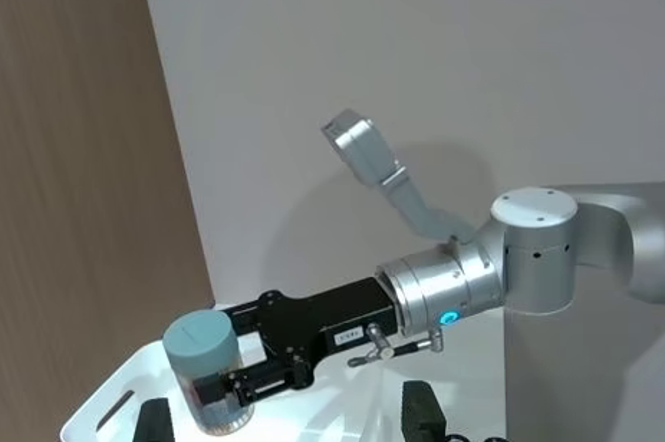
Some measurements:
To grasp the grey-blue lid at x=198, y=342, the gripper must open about 1.9 inches.
